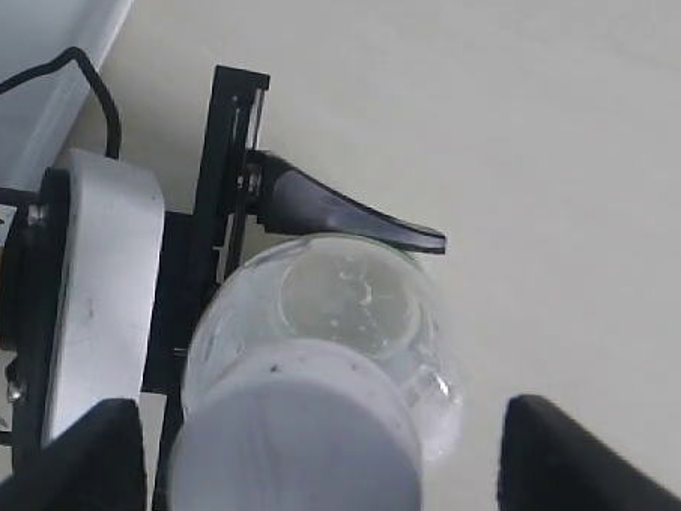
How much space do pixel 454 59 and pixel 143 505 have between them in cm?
26.6

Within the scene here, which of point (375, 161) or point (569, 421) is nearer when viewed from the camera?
point (569, 421)

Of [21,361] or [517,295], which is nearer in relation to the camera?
[21,361]

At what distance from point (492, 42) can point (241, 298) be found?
8.58 inches

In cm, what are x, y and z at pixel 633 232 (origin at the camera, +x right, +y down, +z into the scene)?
(13.1, -1.1, 33.7)

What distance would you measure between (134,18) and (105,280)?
19.7cm

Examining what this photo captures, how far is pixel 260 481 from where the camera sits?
10.9cm

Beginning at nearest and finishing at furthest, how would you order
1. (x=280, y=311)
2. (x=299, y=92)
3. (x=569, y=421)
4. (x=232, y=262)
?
(x=569, y=421) → (x=280, y=311) → (x=232, y=262) → (x=299, y=92)

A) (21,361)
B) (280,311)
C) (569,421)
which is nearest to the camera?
(569,421)

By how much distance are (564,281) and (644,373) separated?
54mm

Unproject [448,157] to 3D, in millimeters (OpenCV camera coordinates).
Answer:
(49, -45, 337)

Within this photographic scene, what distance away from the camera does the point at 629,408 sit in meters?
0.340

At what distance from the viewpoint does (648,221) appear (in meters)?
0.337

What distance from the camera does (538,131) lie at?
33.6 cm

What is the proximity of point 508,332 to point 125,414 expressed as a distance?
255mm

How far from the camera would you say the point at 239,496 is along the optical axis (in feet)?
0.360

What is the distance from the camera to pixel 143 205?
18.3 cm

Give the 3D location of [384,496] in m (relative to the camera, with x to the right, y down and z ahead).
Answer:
(0.006, 0.035, 0.109)

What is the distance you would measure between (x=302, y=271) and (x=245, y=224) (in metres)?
0.101

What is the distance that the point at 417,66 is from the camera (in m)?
0.336

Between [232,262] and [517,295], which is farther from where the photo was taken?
[517,295]

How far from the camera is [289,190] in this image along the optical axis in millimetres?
248

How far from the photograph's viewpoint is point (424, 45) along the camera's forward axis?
0.336 m
